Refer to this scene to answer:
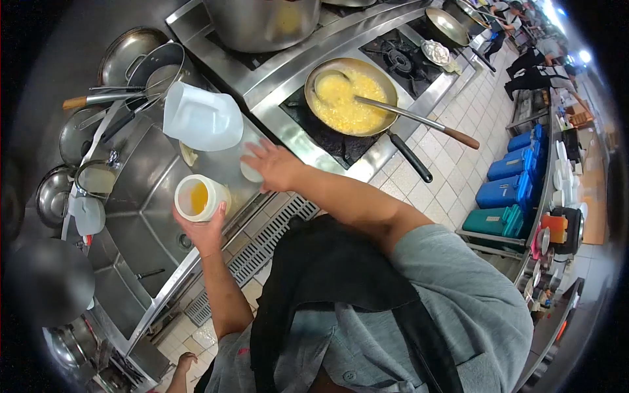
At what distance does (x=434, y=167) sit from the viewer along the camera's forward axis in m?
1.417

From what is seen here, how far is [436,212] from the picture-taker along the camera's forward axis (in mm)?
1409

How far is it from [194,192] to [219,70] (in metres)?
0.369

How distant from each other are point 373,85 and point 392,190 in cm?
99.5

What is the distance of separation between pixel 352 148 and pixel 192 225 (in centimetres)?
48.6

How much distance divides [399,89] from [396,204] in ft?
1.782

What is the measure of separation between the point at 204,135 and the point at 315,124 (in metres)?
0.335

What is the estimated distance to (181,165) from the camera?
81.3cm

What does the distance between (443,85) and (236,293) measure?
109.1 centimetres

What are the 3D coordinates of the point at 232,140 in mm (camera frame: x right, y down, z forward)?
(-218, -152, 491)

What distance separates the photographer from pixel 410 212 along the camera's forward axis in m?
0.290

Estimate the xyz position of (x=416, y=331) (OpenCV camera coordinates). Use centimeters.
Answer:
(9.1, 12.0, 13.3)

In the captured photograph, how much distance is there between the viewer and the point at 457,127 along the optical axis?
1.480 metres

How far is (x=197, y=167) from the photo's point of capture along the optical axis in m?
0.543

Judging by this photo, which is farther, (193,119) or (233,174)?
(233,174)

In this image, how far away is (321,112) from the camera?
55.1cm

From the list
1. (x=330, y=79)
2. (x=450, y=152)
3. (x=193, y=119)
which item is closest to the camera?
(x=193, y=119)

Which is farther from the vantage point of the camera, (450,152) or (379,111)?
(450,152)

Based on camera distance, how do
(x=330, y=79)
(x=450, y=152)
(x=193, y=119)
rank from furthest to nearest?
(x=450, y=152) → (x=330, y=79) → (x=193, y=119)

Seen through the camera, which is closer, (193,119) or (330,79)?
(193,119)

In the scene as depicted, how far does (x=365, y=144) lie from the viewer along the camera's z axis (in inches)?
23.90

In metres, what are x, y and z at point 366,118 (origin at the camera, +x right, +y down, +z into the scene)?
(0.156, -0.237, 0.560)

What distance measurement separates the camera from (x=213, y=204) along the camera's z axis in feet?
1.156
